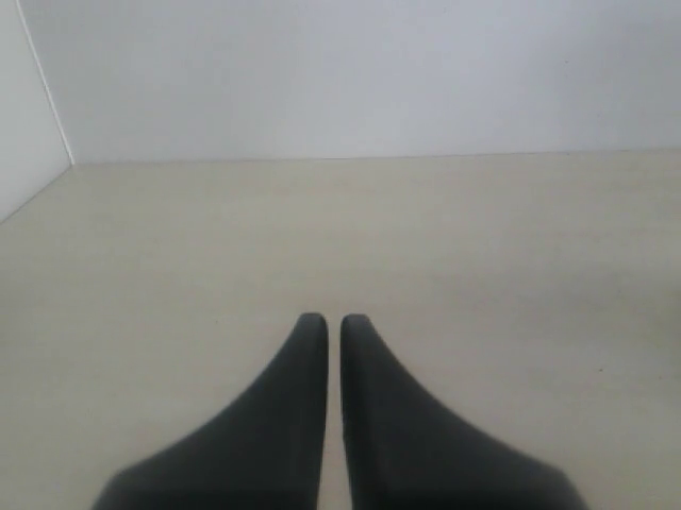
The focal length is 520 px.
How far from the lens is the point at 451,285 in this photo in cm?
45.7

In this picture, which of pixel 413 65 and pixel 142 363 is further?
pixel 413 65

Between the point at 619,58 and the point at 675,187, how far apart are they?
163 millimetres

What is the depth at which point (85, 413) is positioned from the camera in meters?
0.365

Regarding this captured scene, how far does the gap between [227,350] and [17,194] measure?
0.427 meters

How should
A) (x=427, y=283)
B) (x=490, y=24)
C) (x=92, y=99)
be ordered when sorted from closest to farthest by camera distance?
(x=427, y=283) < (x=490, y=24) < (x=92, y=99)

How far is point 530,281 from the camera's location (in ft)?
1.495

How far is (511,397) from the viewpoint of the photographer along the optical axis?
34.9 cm

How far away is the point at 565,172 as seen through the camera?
630 mm

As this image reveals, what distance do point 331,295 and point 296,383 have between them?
0.374m

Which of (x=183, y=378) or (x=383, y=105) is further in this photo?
(x=383, y=105)

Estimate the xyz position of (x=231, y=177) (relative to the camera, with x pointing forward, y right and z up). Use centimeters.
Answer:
(68.5, -14.0, 7.0)

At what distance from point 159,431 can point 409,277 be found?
237 millimetres

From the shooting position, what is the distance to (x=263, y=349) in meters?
0.405

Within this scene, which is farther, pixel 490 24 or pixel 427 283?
pixel 490 24

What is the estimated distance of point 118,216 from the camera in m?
0.617

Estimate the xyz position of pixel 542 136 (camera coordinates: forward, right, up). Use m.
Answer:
(0.678, 0.262, 0.122)

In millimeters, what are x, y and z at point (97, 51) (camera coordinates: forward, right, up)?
(658, -299, 224)

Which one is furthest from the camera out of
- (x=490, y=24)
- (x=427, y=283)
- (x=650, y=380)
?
(x=490, y=24)

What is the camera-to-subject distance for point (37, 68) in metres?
0.676

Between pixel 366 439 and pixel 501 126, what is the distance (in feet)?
2.175

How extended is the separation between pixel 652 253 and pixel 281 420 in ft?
1.643

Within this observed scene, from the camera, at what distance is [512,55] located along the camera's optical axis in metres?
0.624
